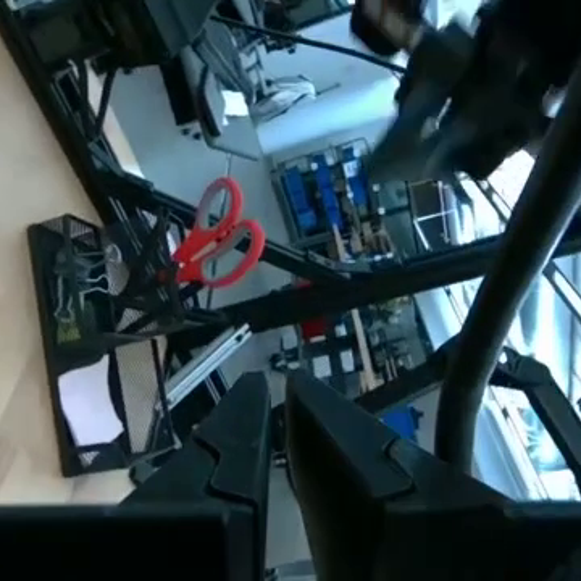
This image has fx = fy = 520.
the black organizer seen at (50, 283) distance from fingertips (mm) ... 346
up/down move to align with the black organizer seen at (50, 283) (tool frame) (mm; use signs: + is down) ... 79
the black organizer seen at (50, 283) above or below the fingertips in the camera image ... above
